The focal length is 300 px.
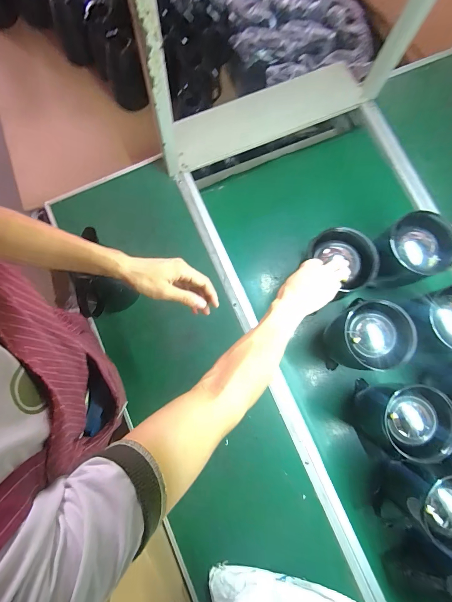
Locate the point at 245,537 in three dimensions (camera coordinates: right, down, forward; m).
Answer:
(0.042, 0.514, 0.631)

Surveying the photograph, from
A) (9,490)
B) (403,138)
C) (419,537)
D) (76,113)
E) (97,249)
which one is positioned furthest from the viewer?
(76,113)

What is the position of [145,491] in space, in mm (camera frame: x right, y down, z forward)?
(-61, 144, 216)

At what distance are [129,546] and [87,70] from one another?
1.418 m

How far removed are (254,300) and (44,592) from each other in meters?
0.647

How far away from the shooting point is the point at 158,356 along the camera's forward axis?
2.350 feet

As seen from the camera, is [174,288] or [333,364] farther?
[333,364]

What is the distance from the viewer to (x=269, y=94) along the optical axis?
2.773 feet

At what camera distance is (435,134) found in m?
0.887

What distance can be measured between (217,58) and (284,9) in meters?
0.237

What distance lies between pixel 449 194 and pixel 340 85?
0.407 metres

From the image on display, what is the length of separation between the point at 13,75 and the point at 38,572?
148.5cm

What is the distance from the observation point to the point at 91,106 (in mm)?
1108

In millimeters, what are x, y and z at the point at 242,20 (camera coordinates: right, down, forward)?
(44, -834, 969)

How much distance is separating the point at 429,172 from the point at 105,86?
110.7cm

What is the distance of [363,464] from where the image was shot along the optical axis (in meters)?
0.678

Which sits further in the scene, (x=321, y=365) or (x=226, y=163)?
(x=226, y=163)

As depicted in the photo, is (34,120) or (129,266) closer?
(129,266)

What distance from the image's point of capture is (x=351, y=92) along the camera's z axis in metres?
0.858

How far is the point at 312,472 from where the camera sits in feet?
2.171

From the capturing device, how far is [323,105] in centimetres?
85.1

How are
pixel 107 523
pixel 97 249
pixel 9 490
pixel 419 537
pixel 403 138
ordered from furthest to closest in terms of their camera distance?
pixel 403 138
pixel 419 537
pixel 97 249
pixel 107 523
pixel 9 490

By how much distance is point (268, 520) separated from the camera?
64.7cm
